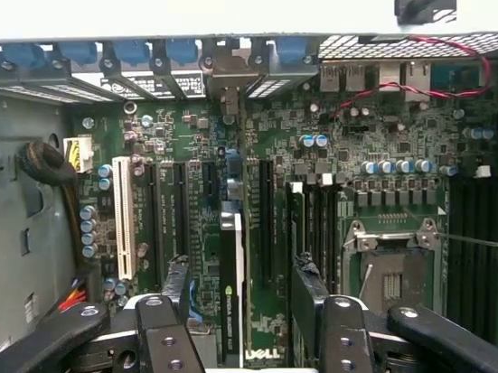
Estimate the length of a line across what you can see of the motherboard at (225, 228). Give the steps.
Real size ≈ 27.4 cm
Edges: (83, 252), (450, 191)
Size in the image = √((450 - 83)² + (252 - 191)²) = 372 px
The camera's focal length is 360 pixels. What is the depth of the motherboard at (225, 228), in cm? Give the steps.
Distance from the camera = focal length · real size / size in the image = 360 · 27.4 / 372 = 26.5 cm
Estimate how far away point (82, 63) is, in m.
0.139
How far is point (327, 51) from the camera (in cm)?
20.3
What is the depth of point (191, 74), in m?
0.156
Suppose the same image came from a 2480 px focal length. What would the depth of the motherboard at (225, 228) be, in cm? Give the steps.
Distance from the camera = focal length · real size / size in the image = 2480 · 27.4 / 372 = 182.7 cm
